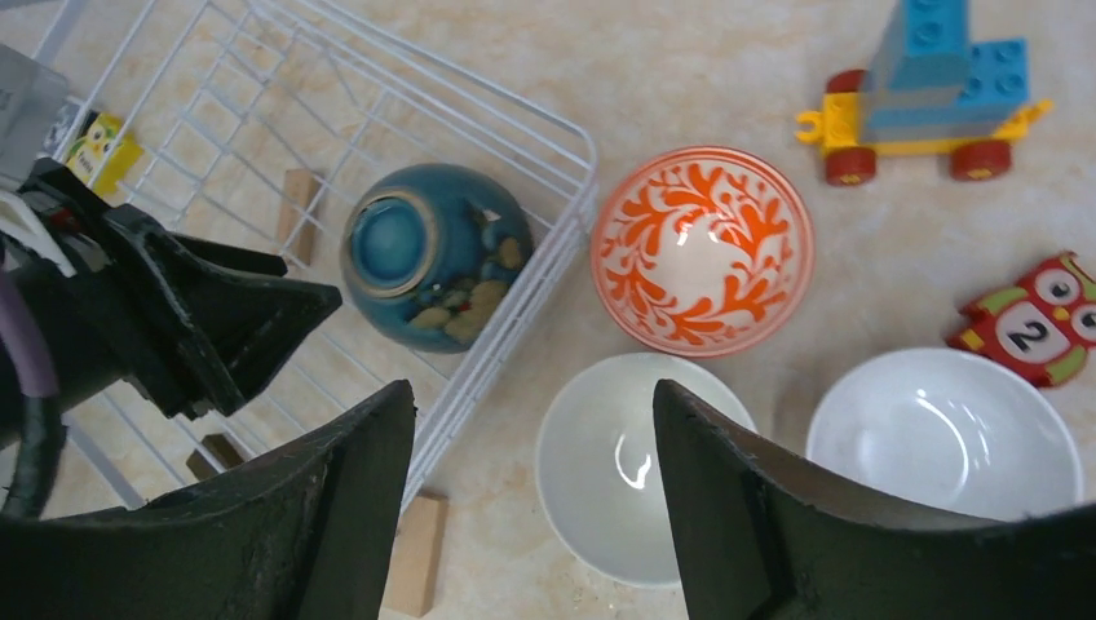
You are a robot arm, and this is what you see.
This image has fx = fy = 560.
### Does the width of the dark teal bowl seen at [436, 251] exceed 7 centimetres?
yes

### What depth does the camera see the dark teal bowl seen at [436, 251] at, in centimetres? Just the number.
29.8

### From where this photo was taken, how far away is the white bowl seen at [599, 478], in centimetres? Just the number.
33.4

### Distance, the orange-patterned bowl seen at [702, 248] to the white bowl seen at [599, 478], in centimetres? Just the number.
15.2

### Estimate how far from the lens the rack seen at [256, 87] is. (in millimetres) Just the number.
478

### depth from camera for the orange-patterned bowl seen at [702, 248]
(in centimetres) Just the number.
33.9

